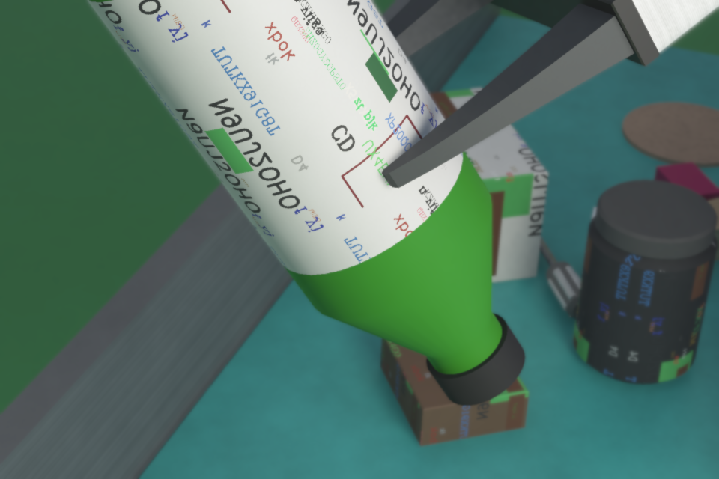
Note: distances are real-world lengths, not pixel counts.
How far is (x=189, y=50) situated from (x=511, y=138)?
627 mm

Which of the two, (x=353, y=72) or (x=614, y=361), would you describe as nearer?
(x=353, y=72)

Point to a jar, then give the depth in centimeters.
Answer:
(645, 281), 84.4 centimeters

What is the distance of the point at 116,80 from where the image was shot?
2770mm

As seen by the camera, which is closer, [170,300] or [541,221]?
[170,300]

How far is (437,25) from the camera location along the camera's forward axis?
461 mm

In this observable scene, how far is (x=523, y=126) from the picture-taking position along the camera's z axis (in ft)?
3.857

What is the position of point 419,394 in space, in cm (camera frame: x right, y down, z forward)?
(3.5, 9.1, 83.1)

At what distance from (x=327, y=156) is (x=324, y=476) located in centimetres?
45.0

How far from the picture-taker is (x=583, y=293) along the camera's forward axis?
34.90 inches

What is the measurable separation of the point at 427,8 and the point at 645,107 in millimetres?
775

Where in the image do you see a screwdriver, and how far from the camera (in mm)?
(562, 281), 954 mm

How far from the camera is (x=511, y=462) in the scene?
2.714ft

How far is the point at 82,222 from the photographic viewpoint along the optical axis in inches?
91.89

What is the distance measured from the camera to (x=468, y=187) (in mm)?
421

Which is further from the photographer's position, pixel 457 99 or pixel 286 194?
pixel 457 99

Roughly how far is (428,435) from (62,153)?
180.5 cm

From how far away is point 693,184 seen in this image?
1053 millimetres

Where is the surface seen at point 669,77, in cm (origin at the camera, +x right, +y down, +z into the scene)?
(27.5, -14.4, 126.1)
